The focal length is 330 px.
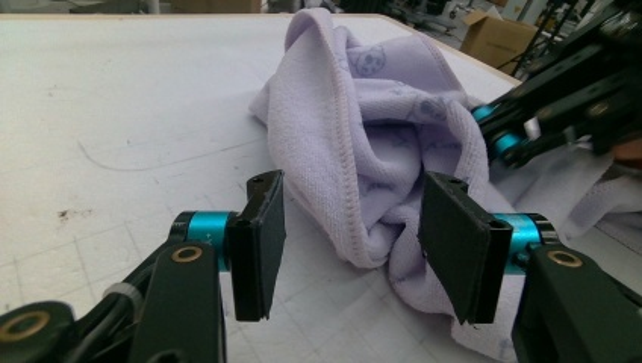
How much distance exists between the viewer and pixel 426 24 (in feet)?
10.827

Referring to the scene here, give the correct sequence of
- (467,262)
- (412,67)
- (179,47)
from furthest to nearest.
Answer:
(179,47) → (412,67) → (467,262)

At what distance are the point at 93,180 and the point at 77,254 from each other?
0.151ft

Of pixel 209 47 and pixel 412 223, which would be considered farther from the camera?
pixel 209 47

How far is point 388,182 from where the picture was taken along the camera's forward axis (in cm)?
17.2

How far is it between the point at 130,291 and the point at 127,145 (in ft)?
0.506

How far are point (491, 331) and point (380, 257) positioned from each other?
0.178 feet

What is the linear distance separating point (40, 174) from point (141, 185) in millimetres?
47

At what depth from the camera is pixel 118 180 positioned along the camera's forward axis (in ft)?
0.556

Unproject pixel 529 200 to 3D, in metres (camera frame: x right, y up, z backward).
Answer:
(0.124, -0.011, -0.194)

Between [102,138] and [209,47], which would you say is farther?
[209,47]

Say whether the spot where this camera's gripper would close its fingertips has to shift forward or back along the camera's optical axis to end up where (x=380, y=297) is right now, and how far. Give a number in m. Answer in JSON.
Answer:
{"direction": "forward", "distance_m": 0.037}

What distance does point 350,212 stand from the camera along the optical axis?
0.127 metres

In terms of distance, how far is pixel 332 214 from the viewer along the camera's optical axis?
0.424 ft

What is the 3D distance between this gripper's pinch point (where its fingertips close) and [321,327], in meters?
0.057

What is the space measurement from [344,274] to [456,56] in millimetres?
430

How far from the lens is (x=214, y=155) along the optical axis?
0.658 feet

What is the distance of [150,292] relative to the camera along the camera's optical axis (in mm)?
57

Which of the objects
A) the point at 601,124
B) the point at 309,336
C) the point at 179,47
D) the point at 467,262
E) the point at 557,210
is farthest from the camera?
the point at 179,47

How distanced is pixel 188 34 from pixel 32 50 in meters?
0.128

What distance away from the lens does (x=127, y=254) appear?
0.459ft

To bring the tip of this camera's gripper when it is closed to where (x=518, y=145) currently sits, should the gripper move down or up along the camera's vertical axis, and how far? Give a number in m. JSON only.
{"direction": "up", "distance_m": 0.027}

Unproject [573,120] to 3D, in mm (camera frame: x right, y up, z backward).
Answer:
(129, 31, -167)

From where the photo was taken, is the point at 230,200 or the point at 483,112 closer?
the point at 230,200

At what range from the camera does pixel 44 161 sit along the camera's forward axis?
0.169 meters

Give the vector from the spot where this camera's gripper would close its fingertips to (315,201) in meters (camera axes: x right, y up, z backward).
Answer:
(-0.012, -0.001, -0.019)

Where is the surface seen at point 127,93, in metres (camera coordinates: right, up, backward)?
(-0.137, 0.063, -0.231)
